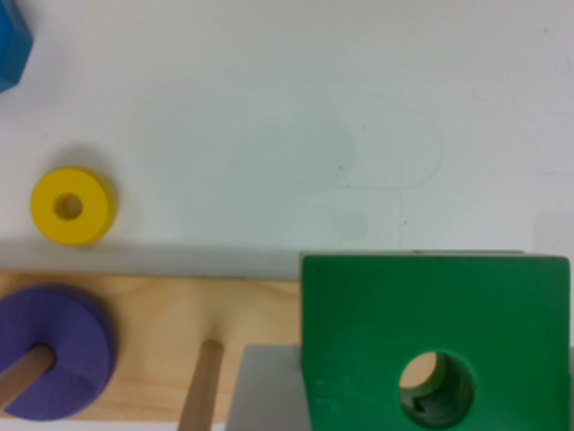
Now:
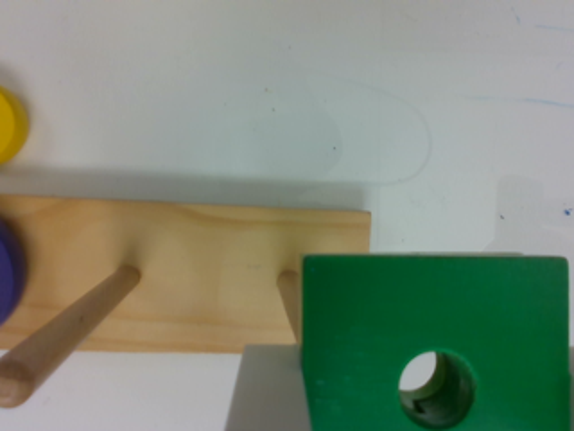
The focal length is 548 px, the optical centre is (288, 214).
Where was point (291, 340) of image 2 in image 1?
hidden
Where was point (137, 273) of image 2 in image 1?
[220, 348]
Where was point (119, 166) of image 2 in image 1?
[201, 241]
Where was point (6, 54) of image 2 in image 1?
[95, 138]
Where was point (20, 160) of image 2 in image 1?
[108, 237]
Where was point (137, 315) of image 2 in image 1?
[221, 387]
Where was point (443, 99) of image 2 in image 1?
[512, 174]
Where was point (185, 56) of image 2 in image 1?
[264, 137]
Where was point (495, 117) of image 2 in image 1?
[563, 191]
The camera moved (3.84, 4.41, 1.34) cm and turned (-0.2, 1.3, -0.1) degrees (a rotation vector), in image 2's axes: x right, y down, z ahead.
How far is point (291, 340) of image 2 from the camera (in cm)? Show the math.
Same point in image 1: hidden, so can't triangulate
Depth by eye ≈ 31.9 cm
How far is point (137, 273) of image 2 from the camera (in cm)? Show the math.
Same point in image 1: (220, 348)
Lens distortion: small
Without the rotation = (220, 348) rotated by (0.2, -1.3, 0.1) degrees = (207, 346)
Disparity in y = 346 − 273 = 73 px
Pixels from centre = 346 − 214 = 132 px
Depth = (focal length × move down − pixels from centre × move ahead) / disparity = (548 × 4.41 − 132 × 1.34) / 73 = (2416.68 − 176.88) / 73 = 2239.8 / 73 = 30.7 cm
